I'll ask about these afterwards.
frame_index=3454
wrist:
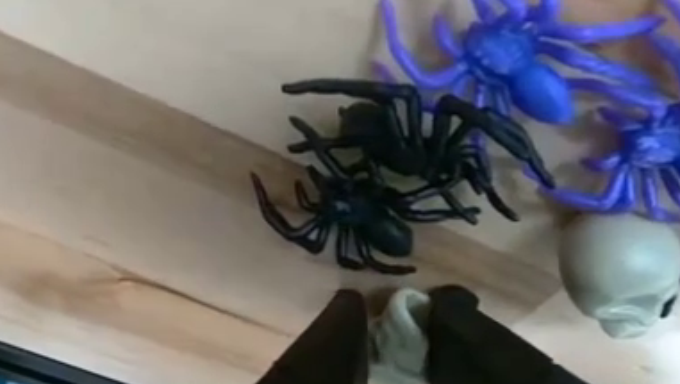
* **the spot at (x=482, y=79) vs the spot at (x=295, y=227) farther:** The spot at (x=295, y=227)
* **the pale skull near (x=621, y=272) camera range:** 3.1 inches
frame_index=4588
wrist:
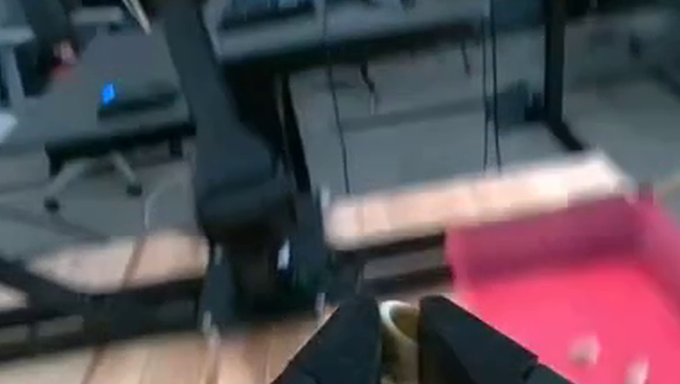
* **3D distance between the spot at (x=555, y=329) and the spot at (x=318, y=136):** 95.1 inches
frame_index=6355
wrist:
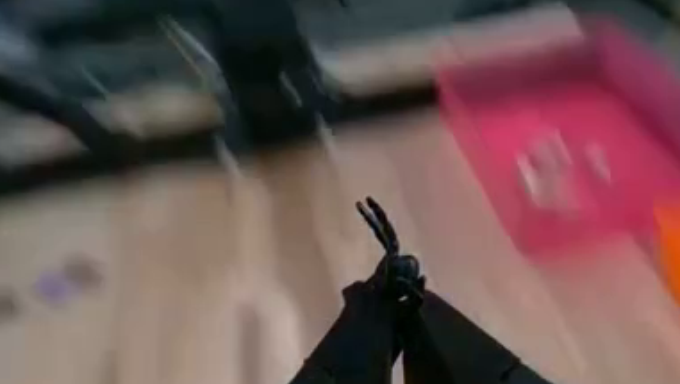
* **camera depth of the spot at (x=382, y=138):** 23.9 inches
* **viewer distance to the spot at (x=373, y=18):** 115.7 inches
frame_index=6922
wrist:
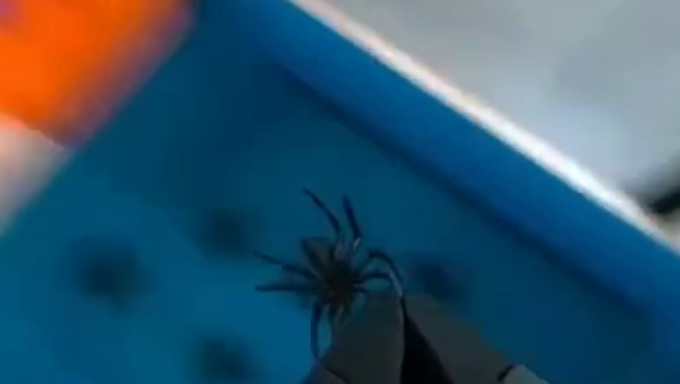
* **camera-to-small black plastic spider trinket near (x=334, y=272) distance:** 10.9 inches
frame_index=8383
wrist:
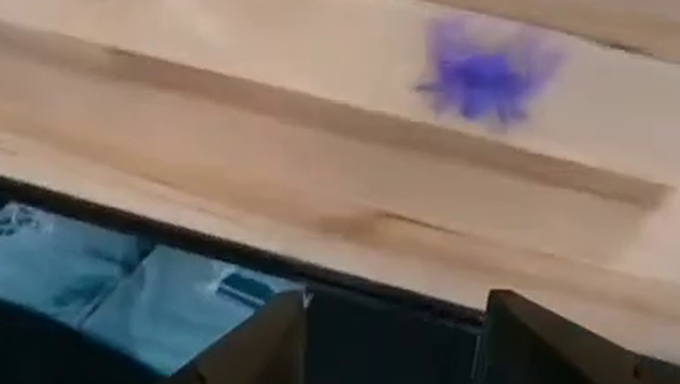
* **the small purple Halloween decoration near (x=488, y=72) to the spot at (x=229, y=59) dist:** 2.5 inches
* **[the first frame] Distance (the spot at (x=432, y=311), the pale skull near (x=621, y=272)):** 1.2 inches
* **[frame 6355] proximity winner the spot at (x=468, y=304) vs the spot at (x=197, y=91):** The spot at (x=468, y=304)
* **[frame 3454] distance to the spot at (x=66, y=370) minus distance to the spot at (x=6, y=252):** 1.2 inches
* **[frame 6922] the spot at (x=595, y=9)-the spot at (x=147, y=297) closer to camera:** The spot at (x=147, y=297)
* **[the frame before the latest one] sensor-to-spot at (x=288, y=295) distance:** 10.7 inches
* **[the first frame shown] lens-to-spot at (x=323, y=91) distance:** 2.9 inches
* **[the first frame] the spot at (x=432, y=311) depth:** 3.8 inches
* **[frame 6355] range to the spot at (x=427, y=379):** 3.2 inches
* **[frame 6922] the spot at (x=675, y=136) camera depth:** 45.7 inches
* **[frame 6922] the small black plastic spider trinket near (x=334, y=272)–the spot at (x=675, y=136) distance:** 44.4 inches
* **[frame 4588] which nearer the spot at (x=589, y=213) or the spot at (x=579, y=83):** The spot at (x=589, y=213)
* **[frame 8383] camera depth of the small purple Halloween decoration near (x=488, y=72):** 4.9 inches
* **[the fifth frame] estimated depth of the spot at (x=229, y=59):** 5.7 inches
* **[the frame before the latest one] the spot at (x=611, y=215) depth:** 8.9 inches
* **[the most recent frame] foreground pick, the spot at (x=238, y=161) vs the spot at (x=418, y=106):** The spot at (x=418, y=106)
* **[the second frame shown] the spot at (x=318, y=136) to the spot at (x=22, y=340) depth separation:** 89.8 inches
